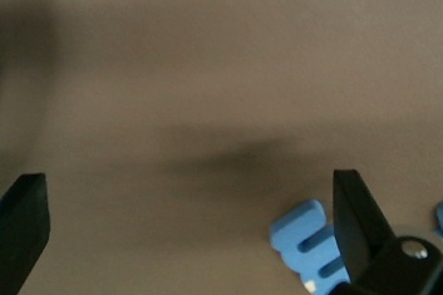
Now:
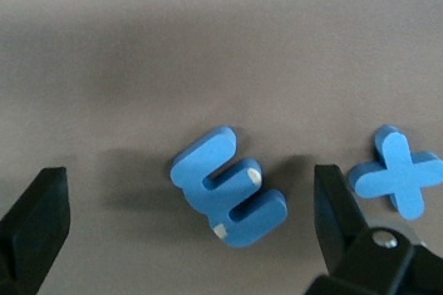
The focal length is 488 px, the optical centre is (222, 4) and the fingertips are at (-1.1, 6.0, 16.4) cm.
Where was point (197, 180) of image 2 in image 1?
[293, 245]
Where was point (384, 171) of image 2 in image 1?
out of view
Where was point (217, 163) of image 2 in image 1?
[310, 232]
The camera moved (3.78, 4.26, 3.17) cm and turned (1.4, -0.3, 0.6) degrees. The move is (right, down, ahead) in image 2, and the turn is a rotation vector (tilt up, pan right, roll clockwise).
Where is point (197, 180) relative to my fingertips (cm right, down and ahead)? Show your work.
Same point in image 1: (293, 245)
Lens distortion: small
With the camera's turn undone = (293, 245) rotated by (-1.4, 0.3, -0.6) degrees = (299, 259)
Shift in x = 299 - 197 = 102 px
Pixels from centre = 299 - 222 = 77 px
Depth = (focal length * move right - pixels from centre * move ahead) / shift = (488 * 3.78 - 77 * 3.17) / 102 = (1844.64 - 244.09) / 102 = 1600.55 / 102 = 15.7 cm
Right of the camera = (x - centre x) * depth / focal length = (197 - 222) * 15.7 / 488 = -0.8 cm
Down from the camera = (y - centre y) * depth / focal length = (180 - 4) * 15.7 / 488 = 5.7 cm
From the fingertips = (right, down, depth) - fingertips = (-0.8, 5.7, 15.7) - (-1.1, 6.0, 16.4) = (0.3, -0.3, -0.7) cm
Between the fingers? yes
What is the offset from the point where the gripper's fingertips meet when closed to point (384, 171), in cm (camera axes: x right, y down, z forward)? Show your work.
Same point in image 1: out of view, so can't triangulate
Depth: about 15.4 cm
Right of the camera = (x - centre x) * depth / focal length = (384 - 222) * 15.4 / 488 = 5.1 cm
Down from the camera = (y - centre y) * depth / focal length = (171 - 4) * 15.4 / 488 = 5.3 cm
From the fingertips = (right, down, depth) - fingertips = (5.1, 5.3, 15.4) - (-1.1, 6.0, 16.4) = (6.2, -0.7, -1.0) cm
Between the fingers? no
